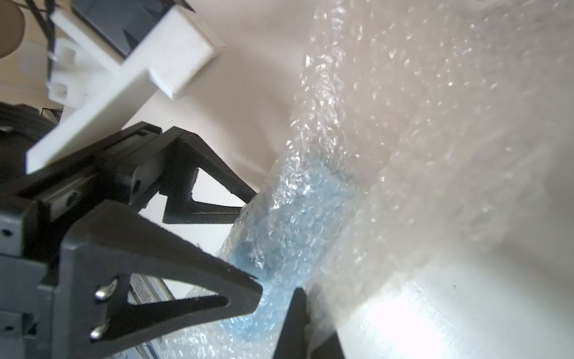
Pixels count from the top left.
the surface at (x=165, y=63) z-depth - 0.10 m.
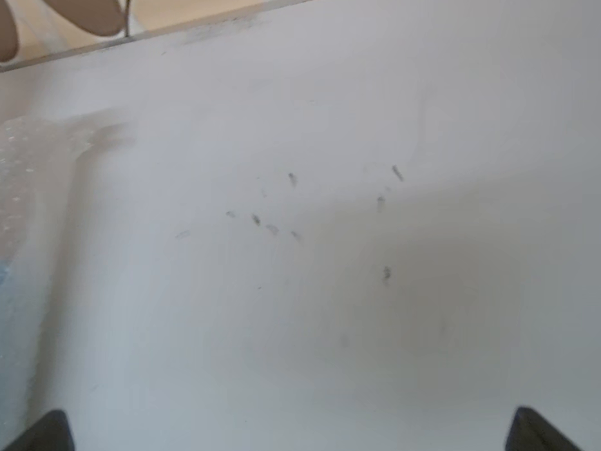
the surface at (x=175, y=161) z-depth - 0.34 m.
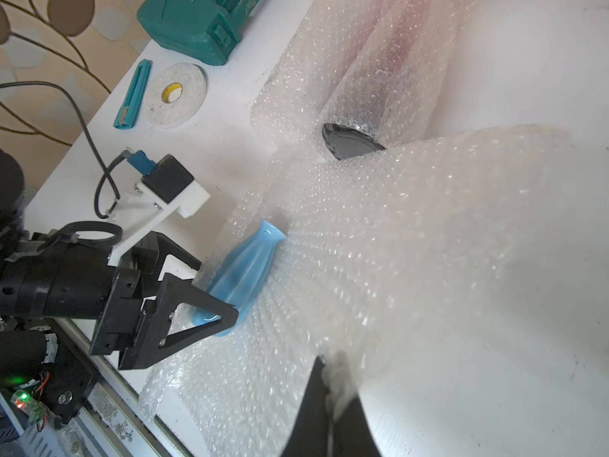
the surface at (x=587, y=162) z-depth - 0.26 m.
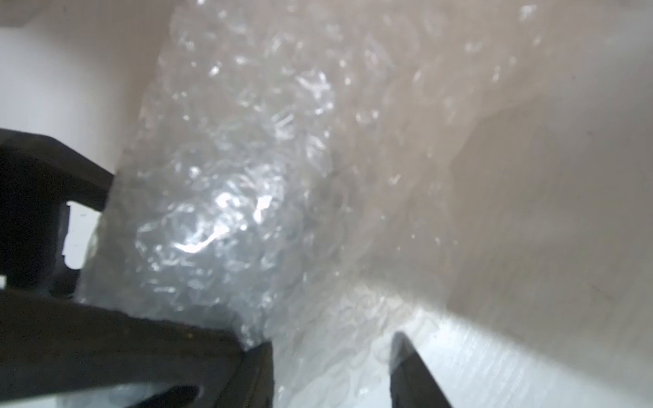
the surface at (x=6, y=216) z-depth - 0.11 m.
